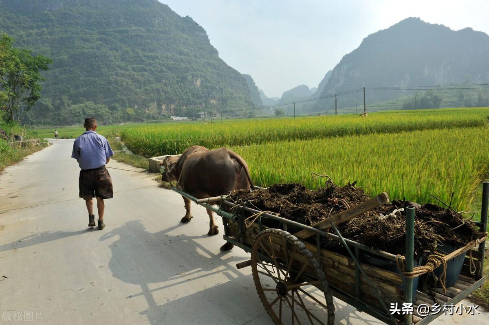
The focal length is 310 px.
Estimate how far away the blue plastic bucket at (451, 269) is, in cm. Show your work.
Opposite edges: (446, 244), (447, 288)
Real size ≈ 27.3 cm
Size in the image = √((447 - 446)² + (288 - 244)²) = 44 px
Depth = focal length × real size / size in the image = 310 × 27.3 / 44 = 192.3 cm
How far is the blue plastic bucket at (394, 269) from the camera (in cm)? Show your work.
Opposite edges: (361, 254), (415, 297)
Real size ≈ 40.0 cm
Size in the image = √((415 - 361)² + (297 - 254)²) = 69 px
Depth = focal length × real size / size in the image = 310 × 40.0 / 69 = 179.7 cm
